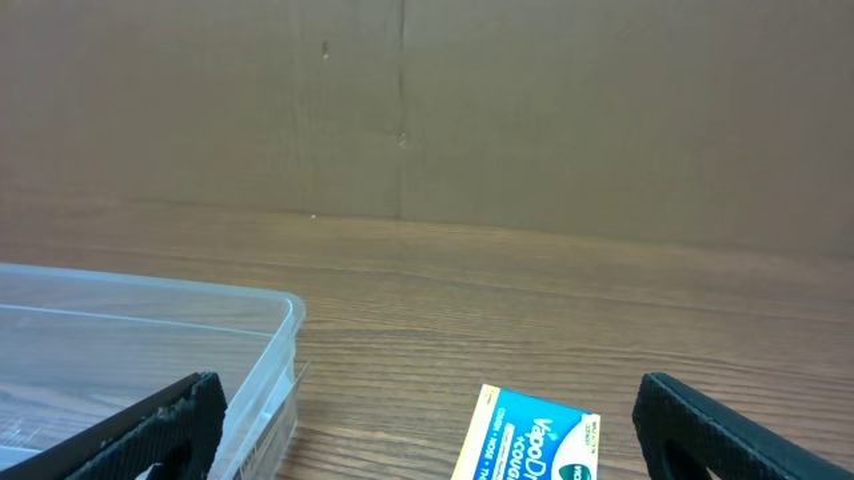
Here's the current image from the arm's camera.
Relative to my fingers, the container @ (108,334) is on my left.
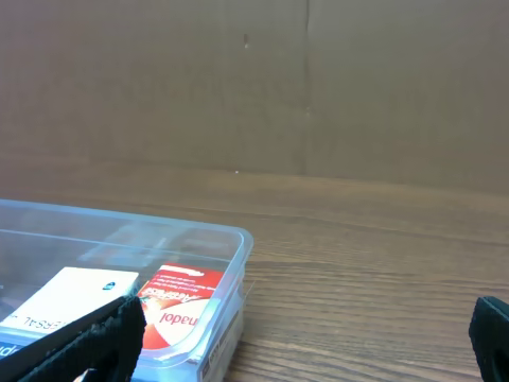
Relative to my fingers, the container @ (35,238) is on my left.
